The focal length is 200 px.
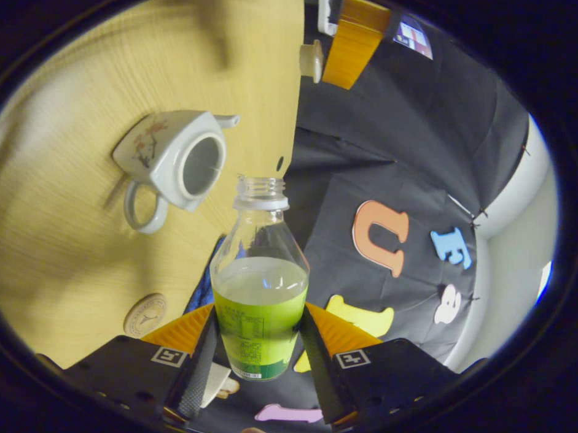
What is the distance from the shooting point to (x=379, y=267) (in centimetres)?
70.5

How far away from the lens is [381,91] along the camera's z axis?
2.183 feet

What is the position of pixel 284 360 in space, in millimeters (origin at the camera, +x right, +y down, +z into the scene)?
(1, 134, 121)

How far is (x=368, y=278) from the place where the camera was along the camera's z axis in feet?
2.206

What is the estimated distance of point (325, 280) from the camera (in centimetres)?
63.2

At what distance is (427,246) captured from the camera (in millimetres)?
826

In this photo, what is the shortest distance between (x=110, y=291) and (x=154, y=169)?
0.158 meters

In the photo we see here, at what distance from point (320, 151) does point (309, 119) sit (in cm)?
20.2

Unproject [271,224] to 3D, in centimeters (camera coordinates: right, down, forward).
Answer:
(-1.0, 0.5, 11.3)

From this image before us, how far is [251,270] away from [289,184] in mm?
724

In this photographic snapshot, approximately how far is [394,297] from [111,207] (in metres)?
0.878

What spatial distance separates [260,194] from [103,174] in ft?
0.366

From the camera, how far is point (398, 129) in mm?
752

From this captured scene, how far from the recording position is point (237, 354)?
10.9cm

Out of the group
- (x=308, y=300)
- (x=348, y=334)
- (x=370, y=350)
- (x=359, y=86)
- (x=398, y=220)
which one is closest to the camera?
(x=370, y=350)

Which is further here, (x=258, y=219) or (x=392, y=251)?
(x=392, y=251)

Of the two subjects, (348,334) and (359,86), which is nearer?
(348,334)

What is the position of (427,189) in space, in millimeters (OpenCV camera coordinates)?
(916, -203, 1035)

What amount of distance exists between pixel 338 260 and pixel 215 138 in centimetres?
65.9

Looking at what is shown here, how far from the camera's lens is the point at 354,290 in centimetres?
63.5

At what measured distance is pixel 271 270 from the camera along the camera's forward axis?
10.5 centimetres

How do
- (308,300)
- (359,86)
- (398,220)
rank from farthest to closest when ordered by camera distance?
(398,220), (359,86), (308,300)

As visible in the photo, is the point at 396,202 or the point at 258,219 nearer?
the point at 258,219
